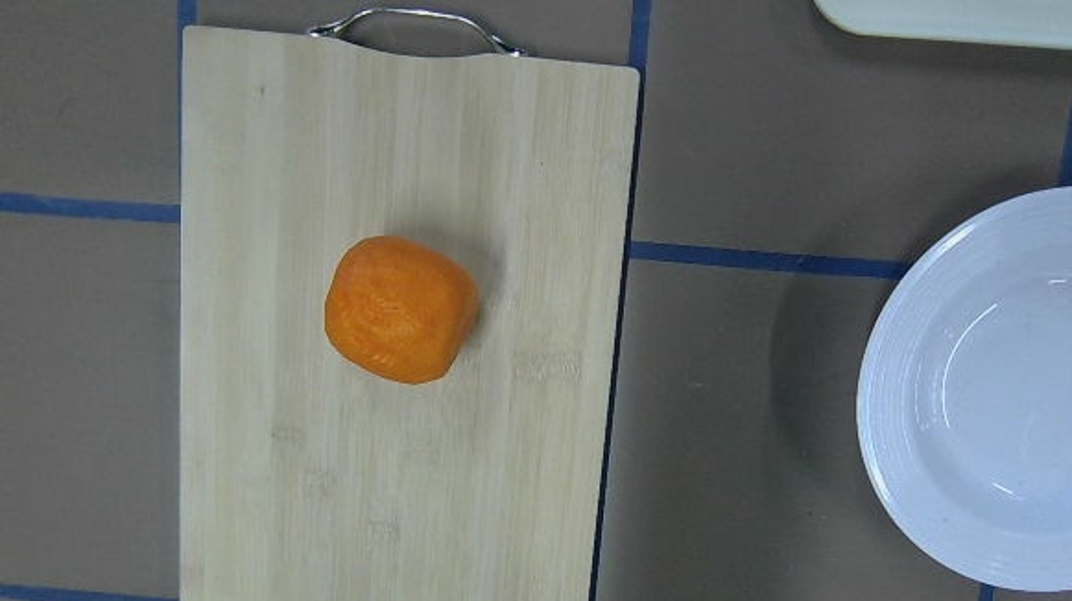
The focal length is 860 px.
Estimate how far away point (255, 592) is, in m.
0.514
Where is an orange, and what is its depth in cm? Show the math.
Location: (397, 310)
Edge pixels: (332, 276), (464, 342)
Span in the image = √((464 - 332)² + (342 - 276)²) = 148 px
Physical span ≈ 7.2 cm
Depth = focal length × physical span / span in the image = 860 × 7.2 / 148 = 41.8 cm
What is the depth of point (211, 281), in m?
0.480
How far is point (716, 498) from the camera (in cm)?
50.8
